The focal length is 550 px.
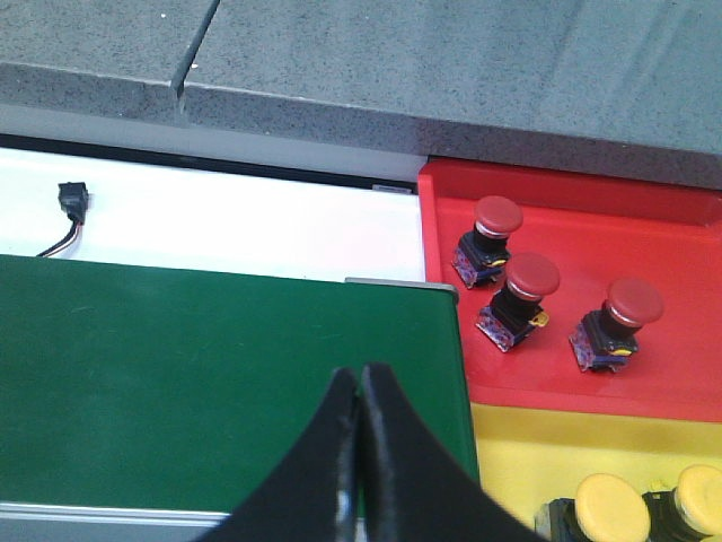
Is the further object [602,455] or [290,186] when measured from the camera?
[290,186]

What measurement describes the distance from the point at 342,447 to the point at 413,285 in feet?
0.975

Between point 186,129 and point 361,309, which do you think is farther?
point 186,129

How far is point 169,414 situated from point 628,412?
292mm

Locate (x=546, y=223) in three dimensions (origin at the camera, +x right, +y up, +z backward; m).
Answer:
(0.181, 0.034, -0.536)

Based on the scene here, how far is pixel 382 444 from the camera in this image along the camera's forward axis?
83 millimetres

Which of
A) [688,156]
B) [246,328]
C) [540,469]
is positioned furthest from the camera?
[688,156]

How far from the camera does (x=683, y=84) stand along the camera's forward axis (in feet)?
1.839

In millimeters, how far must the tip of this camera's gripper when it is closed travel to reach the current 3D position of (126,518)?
211

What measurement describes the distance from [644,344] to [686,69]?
317 mm

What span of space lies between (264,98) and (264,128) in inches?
1.15

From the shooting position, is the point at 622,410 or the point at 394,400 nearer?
the point at 394,400

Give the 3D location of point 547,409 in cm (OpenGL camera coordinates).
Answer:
(12.5, -10.0, -36.9)

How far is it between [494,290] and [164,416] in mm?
283

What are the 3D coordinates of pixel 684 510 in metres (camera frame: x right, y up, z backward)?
(0.175, -0.135, -0.299)

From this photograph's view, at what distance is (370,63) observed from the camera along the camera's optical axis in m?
0.511

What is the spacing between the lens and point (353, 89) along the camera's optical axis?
0.480m

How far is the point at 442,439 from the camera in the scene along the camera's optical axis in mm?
309

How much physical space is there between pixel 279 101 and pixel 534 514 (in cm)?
35.6

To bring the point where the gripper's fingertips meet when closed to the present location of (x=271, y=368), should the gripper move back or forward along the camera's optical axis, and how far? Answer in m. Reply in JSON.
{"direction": "forward", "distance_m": 0.208}

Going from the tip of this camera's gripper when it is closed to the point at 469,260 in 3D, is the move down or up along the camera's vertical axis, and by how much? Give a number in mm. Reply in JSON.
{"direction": "up", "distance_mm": 30}

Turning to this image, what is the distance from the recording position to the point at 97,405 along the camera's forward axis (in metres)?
0.297

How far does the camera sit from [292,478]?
0.242 ft

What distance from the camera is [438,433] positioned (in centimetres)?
31.2

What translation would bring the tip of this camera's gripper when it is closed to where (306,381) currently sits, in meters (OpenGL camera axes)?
(-0.033, -0.039, -0.206)

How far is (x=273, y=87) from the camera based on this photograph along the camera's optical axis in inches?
18.33

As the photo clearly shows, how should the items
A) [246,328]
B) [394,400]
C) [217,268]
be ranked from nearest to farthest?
1. [394,400]
2. [246,328]
3. [217,268]
